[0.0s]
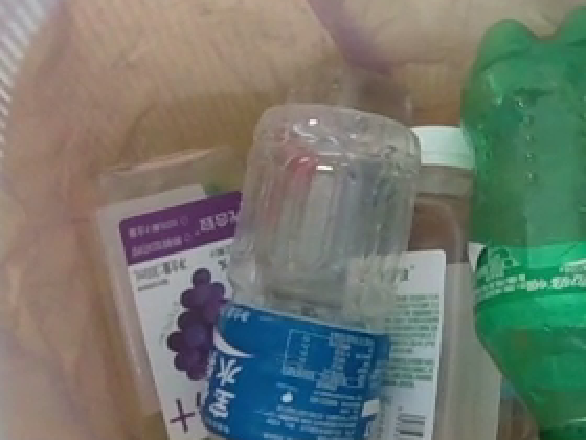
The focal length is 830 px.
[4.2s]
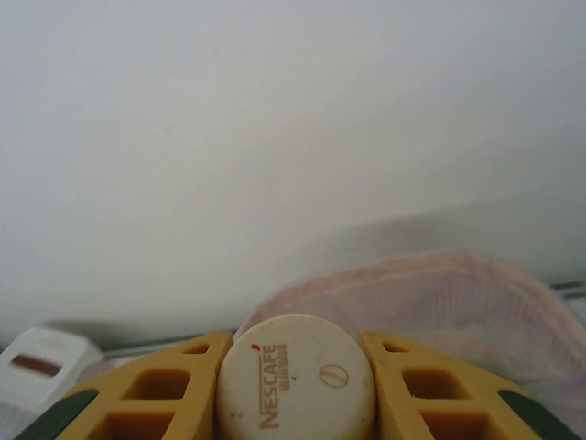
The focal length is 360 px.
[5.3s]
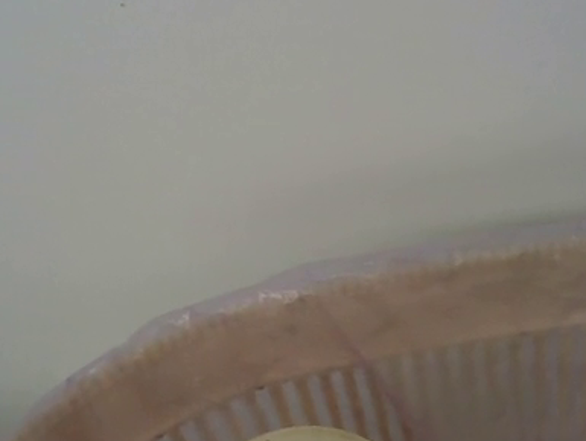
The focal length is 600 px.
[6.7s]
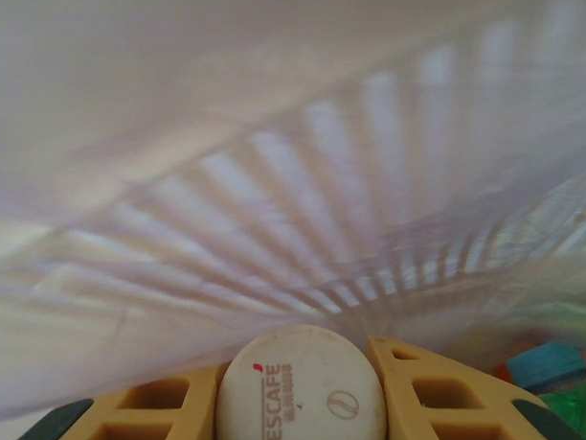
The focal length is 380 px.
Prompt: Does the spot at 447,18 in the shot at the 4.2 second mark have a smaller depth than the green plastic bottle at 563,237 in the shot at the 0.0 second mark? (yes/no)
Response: no

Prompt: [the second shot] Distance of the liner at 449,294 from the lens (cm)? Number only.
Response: 32.8

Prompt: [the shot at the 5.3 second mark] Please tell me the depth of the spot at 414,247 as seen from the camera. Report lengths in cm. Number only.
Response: 34.9

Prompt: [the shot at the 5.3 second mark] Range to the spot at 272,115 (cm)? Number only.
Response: 31.2

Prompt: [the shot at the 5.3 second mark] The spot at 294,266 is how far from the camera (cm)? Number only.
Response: 36.8

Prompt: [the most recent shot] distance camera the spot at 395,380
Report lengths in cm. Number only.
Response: 6.9

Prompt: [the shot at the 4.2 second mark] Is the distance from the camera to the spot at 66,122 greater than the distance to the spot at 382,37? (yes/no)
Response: yes

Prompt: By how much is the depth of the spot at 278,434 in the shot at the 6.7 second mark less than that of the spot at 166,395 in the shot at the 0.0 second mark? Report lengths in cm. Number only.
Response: 25.9

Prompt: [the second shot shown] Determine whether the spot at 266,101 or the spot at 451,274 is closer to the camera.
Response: spot at 451,274

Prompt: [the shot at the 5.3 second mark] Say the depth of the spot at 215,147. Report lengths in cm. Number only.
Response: 32.7

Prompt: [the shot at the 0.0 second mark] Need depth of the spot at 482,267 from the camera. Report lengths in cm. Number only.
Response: 28.7

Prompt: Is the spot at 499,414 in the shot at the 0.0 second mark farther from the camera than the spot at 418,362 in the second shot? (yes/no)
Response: yes

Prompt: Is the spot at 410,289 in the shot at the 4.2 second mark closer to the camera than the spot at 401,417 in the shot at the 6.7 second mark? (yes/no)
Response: no

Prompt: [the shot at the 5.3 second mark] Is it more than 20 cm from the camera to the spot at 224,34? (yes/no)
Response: yes

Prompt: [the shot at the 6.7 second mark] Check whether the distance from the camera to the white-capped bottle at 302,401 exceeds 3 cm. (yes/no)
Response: yes

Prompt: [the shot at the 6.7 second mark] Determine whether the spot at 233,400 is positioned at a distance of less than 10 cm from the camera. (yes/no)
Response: yes

